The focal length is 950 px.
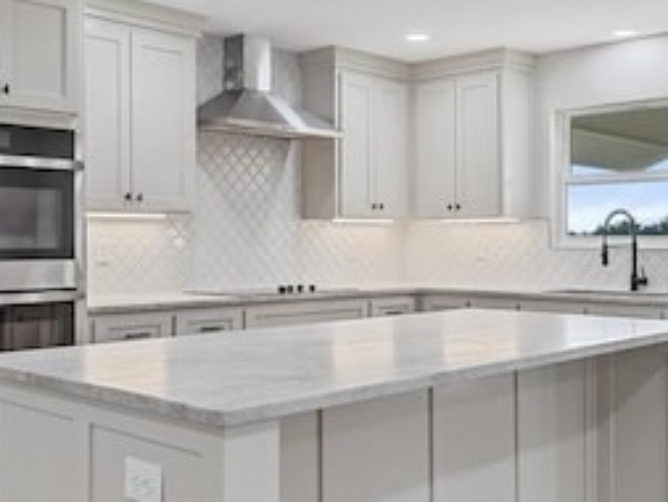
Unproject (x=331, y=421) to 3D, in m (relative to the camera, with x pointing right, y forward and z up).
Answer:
(0.00, 2.42, -0.43)

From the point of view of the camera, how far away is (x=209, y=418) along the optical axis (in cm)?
174

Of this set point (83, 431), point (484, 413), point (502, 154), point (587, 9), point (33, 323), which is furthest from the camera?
point (502, 154)

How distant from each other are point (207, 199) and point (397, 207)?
4.58 feet

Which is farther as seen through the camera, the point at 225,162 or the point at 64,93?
the point at 225,162

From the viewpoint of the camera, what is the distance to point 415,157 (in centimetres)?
644

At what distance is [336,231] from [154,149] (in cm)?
178

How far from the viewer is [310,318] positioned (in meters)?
5.33

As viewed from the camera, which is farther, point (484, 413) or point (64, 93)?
point (64, 93)

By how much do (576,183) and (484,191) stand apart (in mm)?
606

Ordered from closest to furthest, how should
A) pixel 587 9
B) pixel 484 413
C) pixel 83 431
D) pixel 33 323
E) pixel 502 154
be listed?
pixel 83 431
pixel 484 413
pixel 33 323
pixel 587 9
pixel 502 154

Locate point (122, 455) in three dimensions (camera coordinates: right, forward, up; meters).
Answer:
(-0.44, 1.98, -0.42)

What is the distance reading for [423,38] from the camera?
5661mm

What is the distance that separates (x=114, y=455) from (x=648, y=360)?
2082 millimetres

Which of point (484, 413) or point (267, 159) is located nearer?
point (484, 413)

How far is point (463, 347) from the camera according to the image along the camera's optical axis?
2.67m

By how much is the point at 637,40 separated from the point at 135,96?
2.98 metres

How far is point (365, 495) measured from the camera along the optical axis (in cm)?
253

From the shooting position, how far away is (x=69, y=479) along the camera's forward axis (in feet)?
6.94

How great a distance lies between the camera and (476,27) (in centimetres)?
536

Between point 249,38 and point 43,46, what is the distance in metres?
1.66

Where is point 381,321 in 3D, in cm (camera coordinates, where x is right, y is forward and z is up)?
(18, 344, -25)

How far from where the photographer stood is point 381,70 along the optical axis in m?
6.24
